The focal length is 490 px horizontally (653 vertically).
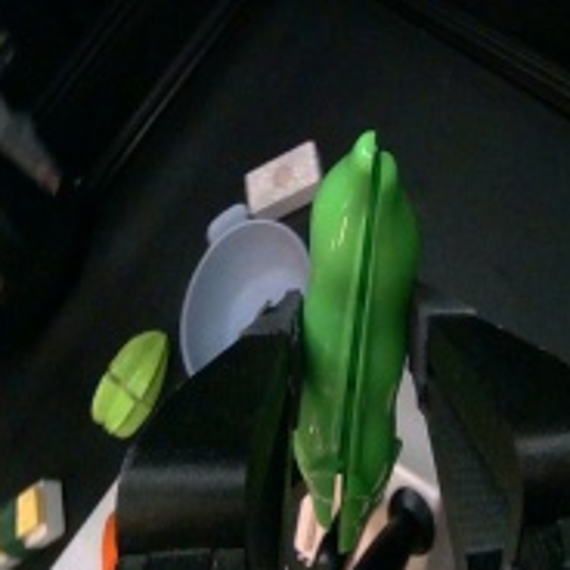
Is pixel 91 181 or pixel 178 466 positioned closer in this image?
pixel 178 466

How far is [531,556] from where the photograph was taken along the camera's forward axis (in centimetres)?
7.0

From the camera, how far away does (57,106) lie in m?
0.581

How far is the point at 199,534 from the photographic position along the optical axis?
2.89 inches

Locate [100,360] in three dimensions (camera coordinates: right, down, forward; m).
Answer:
(-0.162, 0.050, 0.451)

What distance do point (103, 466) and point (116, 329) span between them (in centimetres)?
9.1

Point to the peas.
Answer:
(351, 320)

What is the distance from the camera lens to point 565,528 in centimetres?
6.9

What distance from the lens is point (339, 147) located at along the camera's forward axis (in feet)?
1.369

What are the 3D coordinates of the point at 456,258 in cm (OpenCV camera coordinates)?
(12.5, -1.4, 34.3)

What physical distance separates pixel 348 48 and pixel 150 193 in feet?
0.733

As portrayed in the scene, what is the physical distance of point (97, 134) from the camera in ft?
1.798

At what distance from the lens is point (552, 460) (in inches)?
2.73

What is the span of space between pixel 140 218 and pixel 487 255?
32.7 cm

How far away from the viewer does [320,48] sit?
1.527 ft

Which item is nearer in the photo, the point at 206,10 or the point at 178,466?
the point at 178,466

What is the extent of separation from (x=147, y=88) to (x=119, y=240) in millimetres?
137

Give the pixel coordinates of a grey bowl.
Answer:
(243, 305)

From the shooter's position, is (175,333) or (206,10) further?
(206,10)
